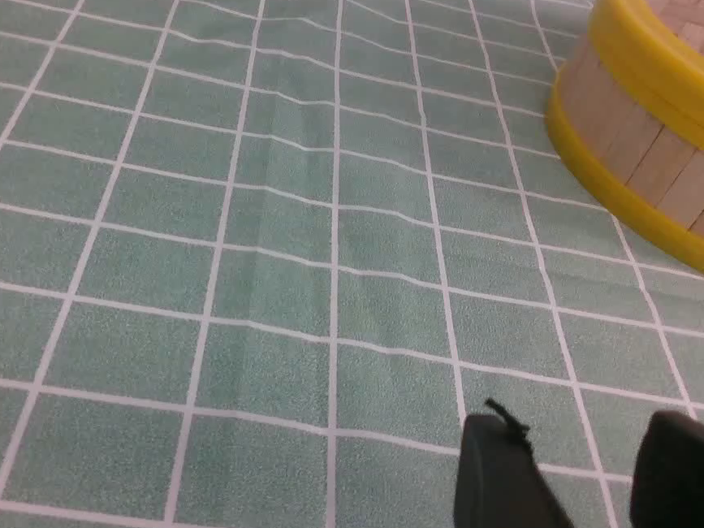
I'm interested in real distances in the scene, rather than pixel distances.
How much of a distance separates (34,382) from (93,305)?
0.037 metres

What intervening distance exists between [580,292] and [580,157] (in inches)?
3.78

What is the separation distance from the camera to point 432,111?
409 mm

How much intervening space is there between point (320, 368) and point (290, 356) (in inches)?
0.45

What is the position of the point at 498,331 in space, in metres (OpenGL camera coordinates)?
(0.058, -0.027, -0.298)

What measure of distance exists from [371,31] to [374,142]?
0.386 ft

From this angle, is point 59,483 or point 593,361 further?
point 593,361

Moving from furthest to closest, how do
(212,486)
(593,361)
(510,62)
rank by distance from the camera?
1. (510,62)
2. (593,361)
3. (212,486)

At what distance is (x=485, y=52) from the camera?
1.568ft

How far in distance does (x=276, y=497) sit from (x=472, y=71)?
31.6 cm

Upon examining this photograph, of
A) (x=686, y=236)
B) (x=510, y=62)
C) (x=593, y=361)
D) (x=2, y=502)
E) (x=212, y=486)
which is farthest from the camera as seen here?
(x=510, y=62)

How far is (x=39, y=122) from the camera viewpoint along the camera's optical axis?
31.5cm

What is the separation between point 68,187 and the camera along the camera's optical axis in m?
0.290

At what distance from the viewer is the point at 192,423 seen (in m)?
0.229

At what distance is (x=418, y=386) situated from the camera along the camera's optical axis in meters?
0.266

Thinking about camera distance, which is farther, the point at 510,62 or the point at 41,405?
the point at 510,62

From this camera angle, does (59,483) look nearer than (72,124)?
Yes

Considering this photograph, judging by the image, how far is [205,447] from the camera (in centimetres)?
22.4

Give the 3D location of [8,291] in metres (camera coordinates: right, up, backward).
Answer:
(-0.119, -0.009, -0.246)

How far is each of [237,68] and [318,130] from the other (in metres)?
0.061

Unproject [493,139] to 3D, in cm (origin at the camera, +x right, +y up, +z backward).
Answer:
(7.6, 6.7, -40.6)

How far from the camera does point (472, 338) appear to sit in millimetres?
292

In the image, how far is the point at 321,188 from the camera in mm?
335
